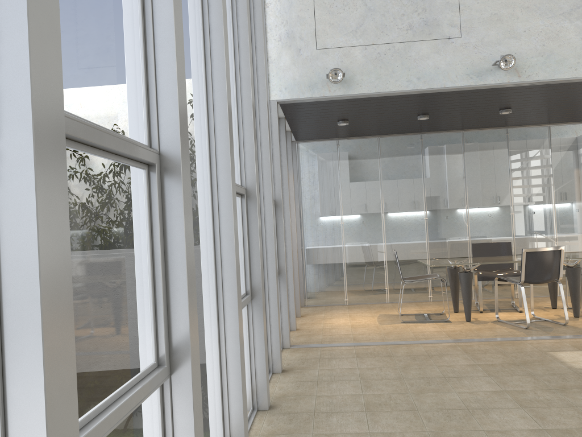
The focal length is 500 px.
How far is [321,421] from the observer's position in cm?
337

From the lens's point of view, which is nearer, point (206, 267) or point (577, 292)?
point (206, 267)

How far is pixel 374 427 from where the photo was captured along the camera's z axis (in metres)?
3.23

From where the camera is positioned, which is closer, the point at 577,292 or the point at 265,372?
the point at 265,372

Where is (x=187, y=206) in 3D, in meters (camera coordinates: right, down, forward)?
(-0.39, -0.04, 1.88)

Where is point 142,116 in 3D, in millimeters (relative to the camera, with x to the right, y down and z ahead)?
(-527, -363, 1794)

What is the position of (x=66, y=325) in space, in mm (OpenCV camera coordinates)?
(-445, 213, 1001)

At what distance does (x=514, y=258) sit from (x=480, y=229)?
1380mm

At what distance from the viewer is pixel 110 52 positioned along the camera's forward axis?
1551 mm

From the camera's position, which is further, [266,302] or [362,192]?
[362,192]

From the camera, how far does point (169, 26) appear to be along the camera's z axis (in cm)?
185

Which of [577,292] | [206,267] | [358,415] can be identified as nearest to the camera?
[206,267]

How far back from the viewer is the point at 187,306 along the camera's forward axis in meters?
1.83

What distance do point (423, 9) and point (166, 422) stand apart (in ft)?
16.4

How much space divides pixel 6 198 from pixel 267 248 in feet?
12.0

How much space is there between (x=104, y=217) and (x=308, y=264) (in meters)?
6.87

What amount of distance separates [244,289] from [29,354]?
2.69 m

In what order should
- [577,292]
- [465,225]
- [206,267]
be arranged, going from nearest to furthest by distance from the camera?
[206,267], [577,292], [465,225]

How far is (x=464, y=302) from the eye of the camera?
6.36m

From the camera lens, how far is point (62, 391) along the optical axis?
0.97 meters

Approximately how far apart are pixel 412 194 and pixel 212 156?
582 cm

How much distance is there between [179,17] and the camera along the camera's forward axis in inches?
75.6

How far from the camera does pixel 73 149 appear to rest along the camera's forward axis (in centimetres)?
129
